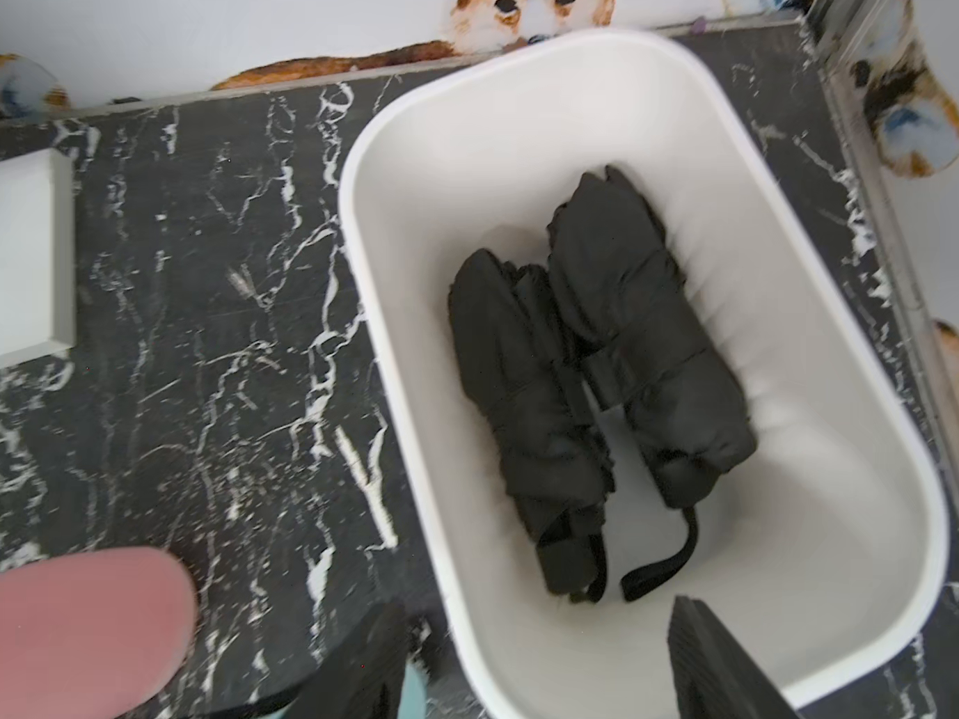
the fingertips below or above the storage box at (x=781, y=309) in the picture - Below.
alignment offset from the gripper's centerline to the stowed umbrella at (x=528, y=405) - 0.3 in left, 1.5 in down.
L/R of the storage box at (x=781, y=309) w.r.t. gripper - Right.
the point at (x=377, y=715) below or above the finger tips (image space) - Below.
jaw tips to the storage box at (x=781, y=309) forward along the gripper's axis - 4.7 in.
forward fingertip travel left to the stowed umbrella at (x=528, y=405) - 5.5 in.
